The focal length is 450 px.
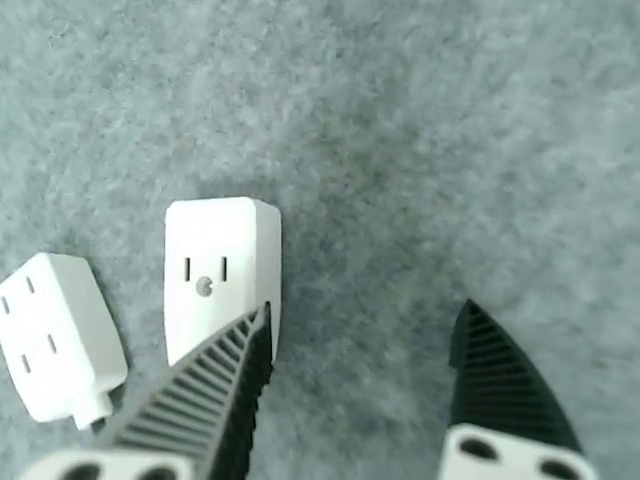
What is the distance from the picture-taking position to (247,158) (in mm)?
160

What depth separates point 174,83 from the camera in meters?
0.173

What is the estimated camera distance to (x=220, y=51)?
0.167 m

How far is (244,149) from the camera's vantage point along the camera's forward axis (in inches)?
6.34

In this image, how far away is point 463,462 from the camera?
0.220 feet

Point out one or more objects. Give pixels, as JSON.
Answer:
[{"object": "white single outlet socket", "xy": [222, 275]}]

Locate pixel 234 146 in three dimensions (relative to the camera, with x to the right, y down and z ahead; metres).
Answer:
(-0.027, -0.032, 0.162)

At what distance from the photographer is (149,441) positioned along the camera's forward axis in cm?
7.8

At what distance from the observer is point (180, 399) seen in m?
0.087

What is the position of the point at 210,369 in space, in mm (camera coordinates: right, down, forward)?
(-21, 28, 95)

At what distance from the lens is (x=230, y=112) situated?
164mm
